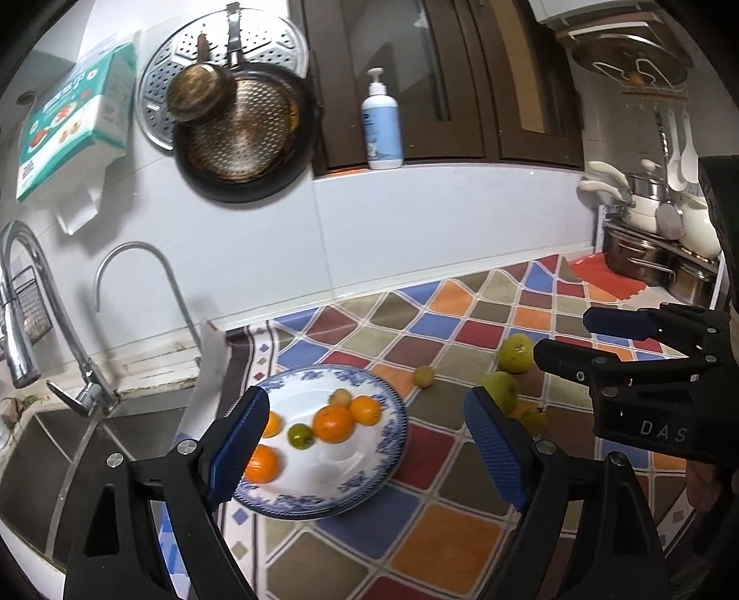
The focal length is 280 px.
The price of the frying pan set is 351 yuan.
Prompt: What's farther from the viewpoint: the yellow-green apple at 517,353 or the spot at 316,370? Answer in a sentence.
Response: The more distant is the spot at 316,370.

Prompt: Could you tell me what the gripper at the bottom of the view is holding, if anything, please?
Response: Nothing, its jaws are open.

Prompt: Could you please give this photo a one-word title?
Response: Kitchen

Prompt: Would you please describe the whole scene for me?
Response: This is a kitchen counter with a colourful tile-patterned surface, where a blue-and-white plate holds several small fruits and more fruit lies beside it. A metal sink and taps are on the left, pans hang on the white wall, and pots and utensils are at the back right. Black gripper jaws with blue pads reach into the view from the bottom and right.

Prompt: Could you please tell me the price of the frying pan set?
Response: The frying pan set costs 351 yuan.

